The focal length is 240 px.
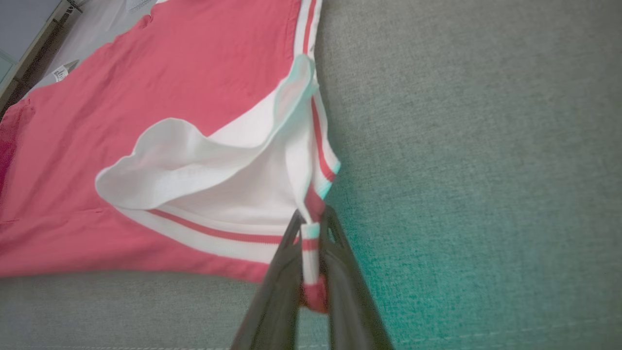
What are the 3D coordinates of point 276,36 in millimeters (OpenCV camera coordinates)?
(-24, -108, 161)

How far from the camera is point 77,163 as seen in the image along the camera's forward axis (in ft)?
0.662

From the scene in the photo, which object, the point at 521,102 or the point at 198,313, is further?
the point at 198,313

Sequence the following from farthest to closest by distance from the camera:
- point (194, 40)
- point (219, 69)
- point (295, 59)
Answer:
point (194, 40) > point (219, 69) > point (295, 59)

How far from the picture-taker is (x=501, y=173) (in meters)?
0.106

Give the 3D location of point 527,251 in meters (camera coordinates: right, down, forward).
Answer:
(0.090, 0.024, 0.097)

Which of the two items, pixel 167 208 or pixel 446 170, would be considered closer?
pixel 446 170

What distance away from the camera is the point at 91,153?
0.651ft

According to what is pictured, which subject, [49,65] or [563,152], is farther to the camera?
[49,65]

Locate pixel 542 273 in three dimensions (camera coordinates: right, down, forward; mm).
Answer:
(94, 32, 93)

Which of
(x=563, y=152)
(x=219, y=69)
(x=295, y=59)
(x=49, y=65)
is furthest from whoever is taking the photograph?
(x=49, y=65)

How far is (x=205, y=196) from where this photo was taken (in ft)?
0.432

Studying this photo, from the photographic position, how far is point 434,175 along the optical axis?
0.114 meters

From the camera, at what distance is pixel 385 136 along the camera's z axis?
0.410 ft

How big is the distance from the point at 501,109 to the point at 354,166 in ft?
0.243

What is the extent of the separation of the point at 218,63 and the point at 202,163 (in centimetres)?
9.0

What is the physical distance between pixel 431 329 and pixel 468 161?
3.08 inches

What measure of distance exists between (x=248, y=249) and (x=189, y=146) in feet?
0.217

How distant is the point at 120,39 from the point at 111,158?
14.9 centimetres

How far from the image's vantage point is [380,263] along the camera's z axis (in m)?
0.115

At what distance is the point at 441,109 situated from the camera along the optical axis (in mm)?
120

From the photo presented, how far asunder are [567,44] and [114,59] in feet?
1.142

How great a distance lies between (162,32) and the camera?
0.213m
